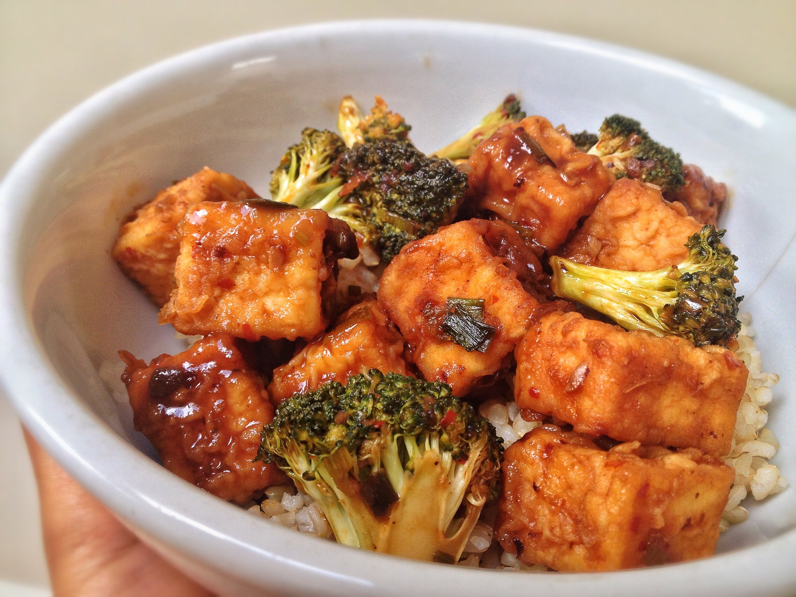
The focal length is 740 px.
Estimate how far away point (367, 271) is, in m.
0.149
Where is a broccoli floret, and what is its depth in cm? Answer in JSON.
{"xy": [389, 462], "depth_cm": 10.7}
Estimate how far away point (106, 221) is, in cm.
14.5
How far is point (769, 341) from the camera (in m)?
0.141
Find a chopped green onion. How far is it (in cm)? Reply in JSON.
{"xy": [467, 324], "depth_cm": 11.9}
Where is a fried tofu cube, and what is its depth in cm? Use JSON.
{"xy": [607, 504], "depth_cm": 10.2}
